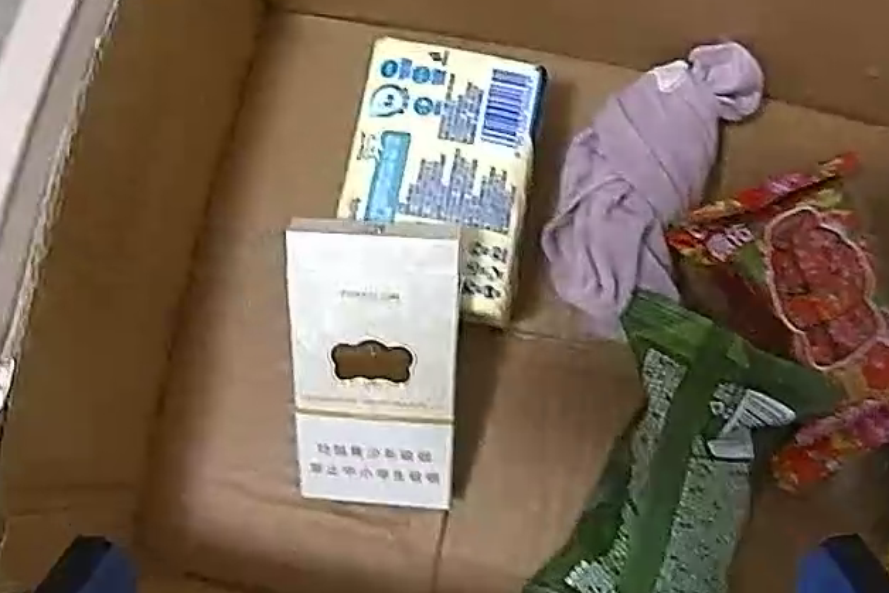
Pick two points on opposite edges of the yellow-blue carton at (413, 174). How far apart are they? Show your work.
True span ≈ 6.3 cm
Opposite edges: (348, 162), (529, 196)
Apparent span = √((529 - 348)² + (196 - 162)²) = 184 px
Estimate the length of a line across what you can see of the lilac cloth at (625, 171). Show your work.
True span ≈ 5.5 cm
Opposite edges: (567, 146), (699, 203)
Apparent span = √((699 - 567)² + (203 - 146)²) = 144 px
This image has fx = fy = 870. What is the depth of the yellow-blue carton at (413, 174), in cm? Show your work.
Depth = focal length × true span / apparent span = 870 × 6.3 / 184 = 29.8 cm
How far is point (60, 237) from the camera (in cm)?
24.0
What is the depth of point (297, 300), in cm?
27.6
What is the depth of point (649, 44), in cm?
32.6
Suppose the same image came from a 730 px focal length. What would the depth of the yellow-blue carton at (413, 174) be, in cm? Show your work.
Depth = focal length × true span / apparent span = 730 × 6.3 / 184 = 25.0 cm
